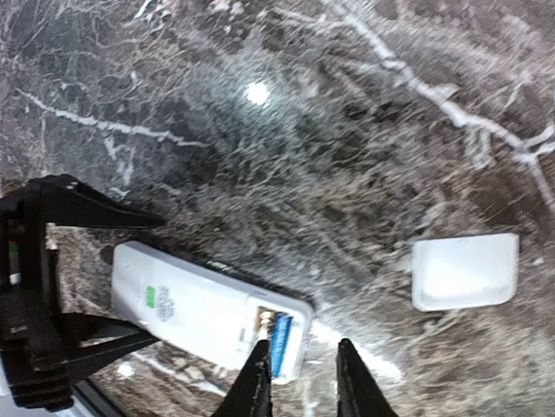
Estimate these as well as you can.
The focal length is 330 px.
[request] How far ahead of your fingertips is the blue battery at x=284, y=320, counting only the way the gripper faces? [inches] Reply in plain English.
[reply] The along-axis distance from the fingertips to the blue battery at x=284, y=320 works out to 2.4 in.
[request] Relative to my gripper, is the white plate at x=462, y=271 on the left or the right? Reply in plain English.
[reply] To line up with the white plate at x=462, y=271, the gripper must shift right.
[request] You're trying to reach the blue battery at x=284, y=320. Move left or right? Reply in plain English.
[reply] The blue battery at x=284, y=320 is positioned to the gripper's left.
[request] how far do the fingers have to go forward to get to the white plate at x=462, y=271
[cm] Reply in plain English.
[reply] Looking down the gripper's axis, the fingertips are behind the white plate at x=462, y=271 by 6.1 cm.
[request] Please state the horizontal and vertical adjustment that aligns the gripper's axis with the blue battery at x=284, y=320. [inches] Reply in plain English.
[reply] In the gripper frame, pointing the fingers straight at the blue battery at x=284, y=320 calls for a shift of 0.4 in left and 2.1 in down.
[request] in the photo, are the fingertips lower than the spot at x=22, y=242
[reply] Yes.
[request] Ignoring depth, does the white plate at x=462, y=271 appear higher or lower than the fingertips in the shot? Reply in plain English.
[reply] In the shot, the white plate at x=462, y=271 appears higher than the fingertips.
